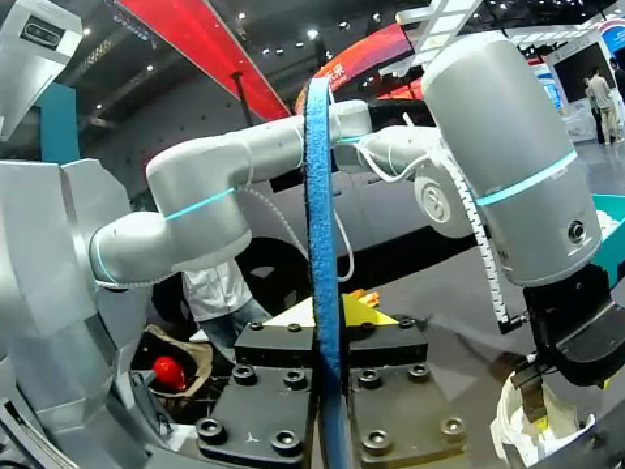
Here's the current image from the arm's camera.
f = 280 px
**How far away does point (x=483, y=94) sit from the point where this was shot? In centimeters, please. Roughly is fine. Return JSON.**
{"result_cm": 14}

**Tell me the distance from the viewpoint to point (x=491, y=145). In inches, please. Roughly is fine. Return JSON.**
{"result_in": 6}

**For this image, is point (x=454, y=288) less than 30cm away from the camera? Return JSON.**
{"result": false}

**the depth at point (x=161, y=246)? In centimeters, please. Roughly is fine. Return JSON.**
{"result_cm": 36}

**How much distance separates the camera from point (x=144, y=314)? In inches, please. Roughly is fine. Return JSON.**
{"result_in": 19}

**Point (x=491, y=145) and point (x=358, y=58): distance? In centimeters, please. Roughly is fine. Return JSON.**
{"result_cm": 731}

